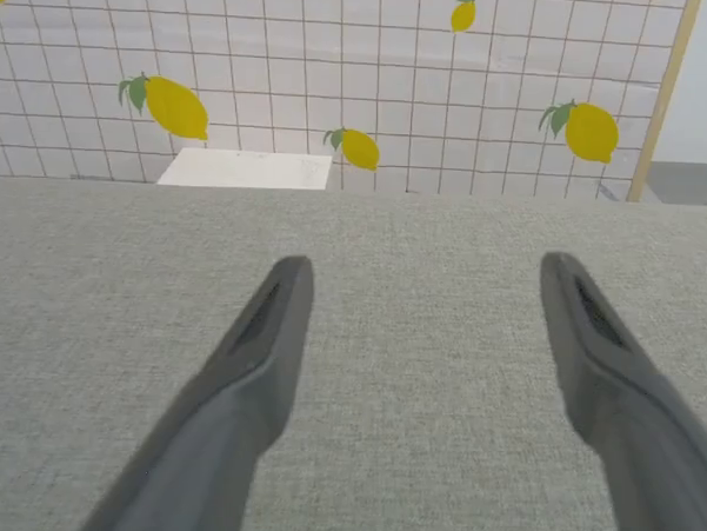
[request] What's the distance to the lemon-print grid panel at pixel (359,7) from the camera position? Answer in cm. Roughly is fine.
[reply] Around 74 cm.
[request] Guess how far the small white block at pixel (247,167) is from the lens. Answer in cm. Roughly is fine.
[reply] Maybe 84 cm.
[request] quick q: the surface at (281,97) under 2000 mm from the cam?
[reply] Yes
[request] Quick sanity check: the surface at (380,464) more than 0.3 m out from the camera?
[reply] No
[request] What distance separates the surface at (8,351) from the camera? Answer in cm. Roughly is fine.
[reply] 23 cm from the camera.
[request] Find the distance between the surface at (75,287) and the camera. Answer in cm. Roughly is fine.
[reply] The camera is 27 cm from the surface at (75,287).
